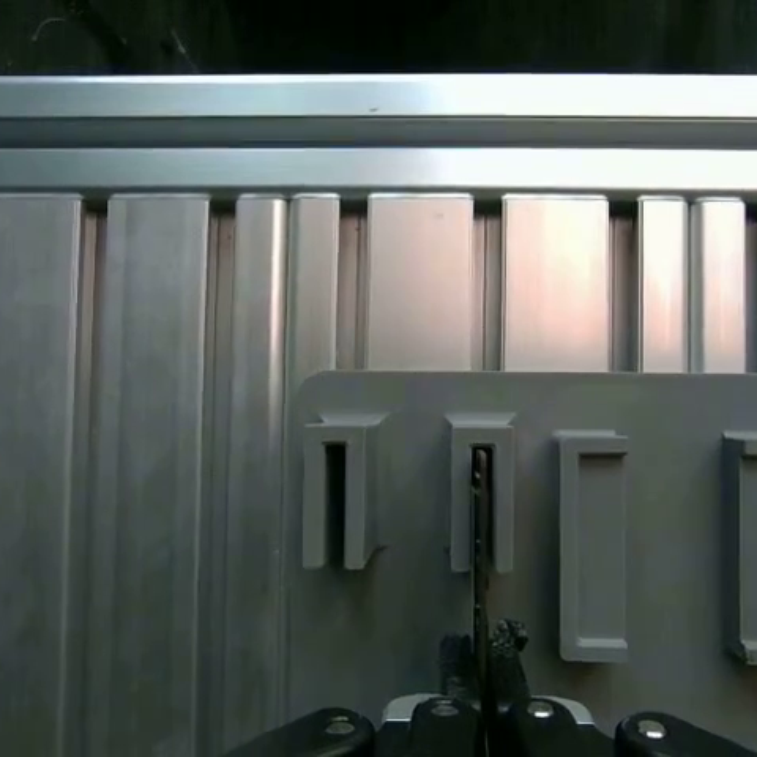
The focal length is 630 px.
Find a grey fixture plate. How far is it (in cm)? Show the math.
Pixel: (691, 576)
Edge pixels: (608, 724), (611, 374)
Span in pixels = √((611 − 608)² + (724 − 374)²) = 350 px
True span ≈ 9.7 cm
Distance = focal length × true span ÷ span in pixels = 630 × 9.7 ÷ 350 = 17.5 cm
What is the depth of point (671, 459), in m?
0.17
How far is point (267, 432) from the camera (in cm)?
18.2
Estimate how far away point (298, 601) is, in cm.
17.7
